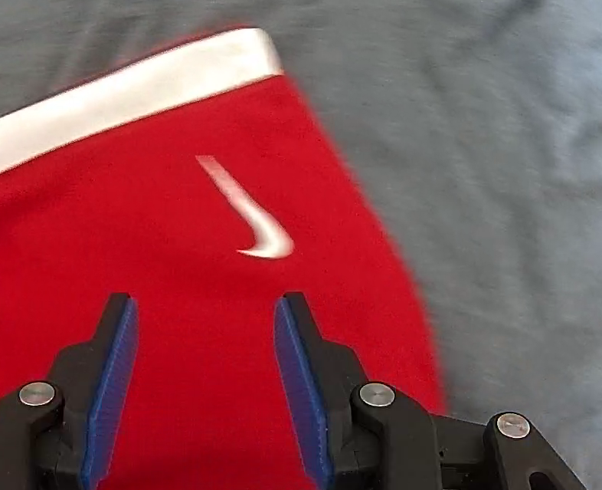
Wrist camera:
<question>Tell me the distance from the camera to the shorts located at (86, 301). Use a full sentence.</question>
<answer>The shorts located at (86, 301) lie at roughly 0.162 m from the camera.</answer>
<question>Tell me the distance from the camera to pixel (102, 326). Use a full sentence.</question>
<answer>Pixel (102, 326) lies at roughly 0.093 m from the camera.</answer>
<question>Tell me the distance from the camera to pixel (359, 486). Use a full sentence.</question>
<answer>Pixel (359, 486) lies at roughly 0.069 m from the camera.</answer>
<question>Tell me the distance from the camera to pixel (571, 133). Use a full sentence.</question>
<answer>Pixel (571, 133) lies at roughly 0.226 m from the camera.</answer>
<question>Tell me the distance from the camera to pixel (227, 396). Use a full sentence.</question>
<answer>Pixel (227, 396) lies at roughly 0.162 m from the camera.</answer>
